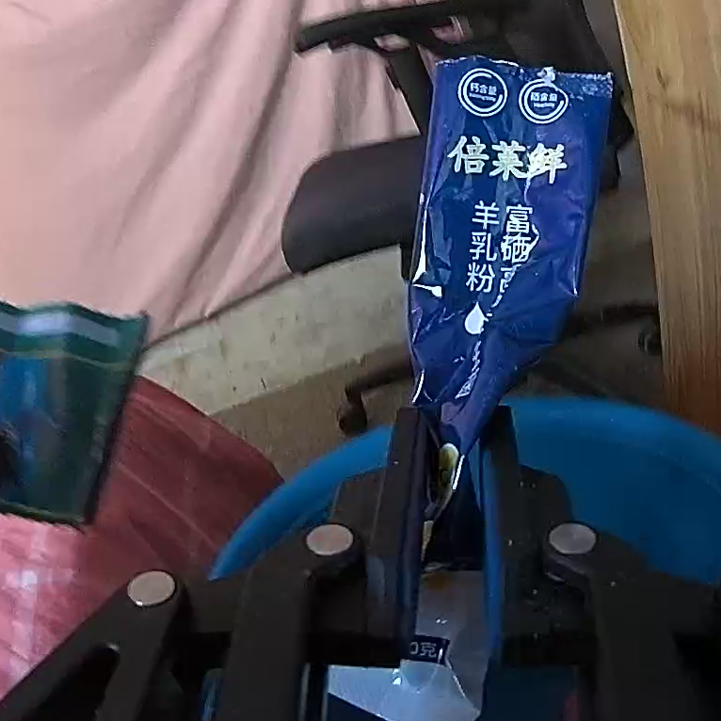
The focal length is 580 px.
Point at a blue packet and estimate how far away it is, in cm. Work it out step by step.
Pixel: (513, 136)
Edges: (413, 267), (578, 289)
Size in the image = √((578 - 413)² + (289 - 267)²) = 166 px
Actual size ≈ 3.5 cm
Depth = focal length × actual size / size in the image = 580 × 3.5 / 166 = 12.2 cm
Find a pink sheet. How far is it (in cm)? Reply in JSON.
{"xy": [58, 93], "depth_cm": 94.2}
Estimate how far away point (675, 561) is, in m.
0.28
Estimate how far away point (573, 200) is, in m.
0.12
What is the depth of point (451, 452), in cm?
10.2
